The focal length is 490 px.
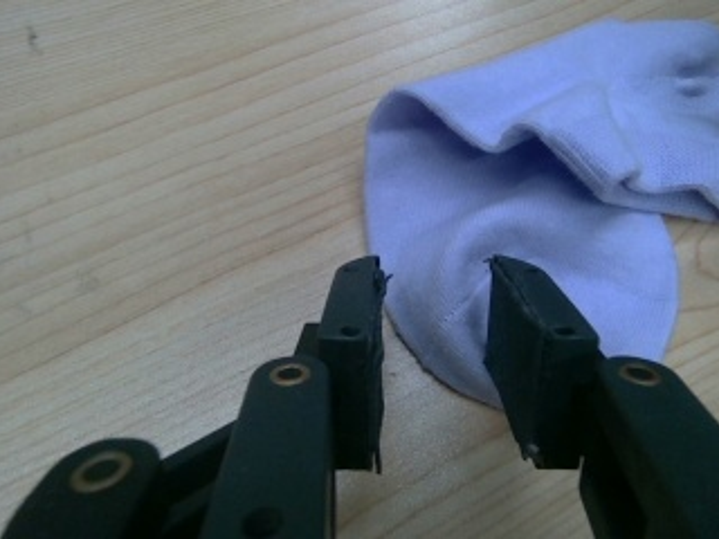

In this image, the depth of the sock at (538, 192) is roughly 11 cm.
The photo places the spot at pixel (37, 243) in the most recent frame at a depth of 14 cm.
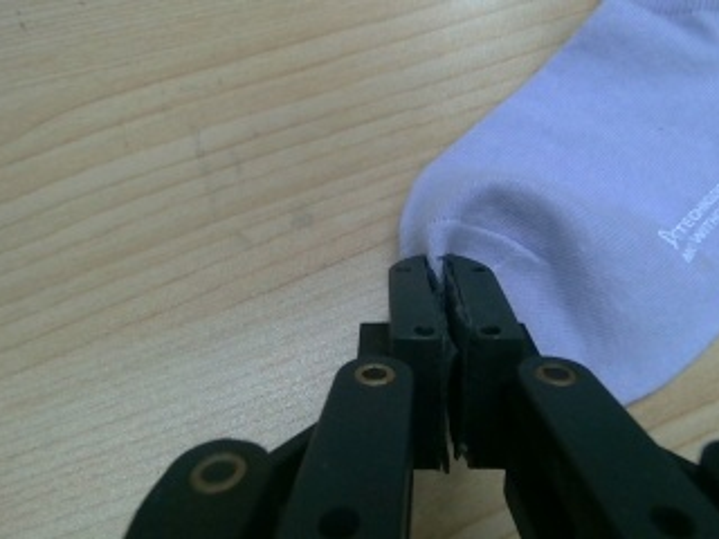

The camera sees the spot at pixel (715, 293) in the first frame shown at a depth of 12 cm.
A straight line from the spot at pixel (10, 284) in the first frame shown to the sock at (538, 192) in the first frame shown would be 13 cm long.
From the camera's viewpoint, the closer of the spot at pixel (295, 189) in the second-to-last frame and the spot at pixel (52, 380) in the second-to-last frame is the spot at pixel (52, 380) in the second-to-last frame.
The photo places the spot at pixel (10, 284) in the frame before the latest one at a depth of 13 cm.
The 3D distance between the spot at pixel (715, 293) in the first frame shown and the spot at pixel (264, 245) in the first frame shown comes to 12 cm.
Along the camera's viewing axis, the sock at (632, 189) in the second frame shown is 12 cm out.
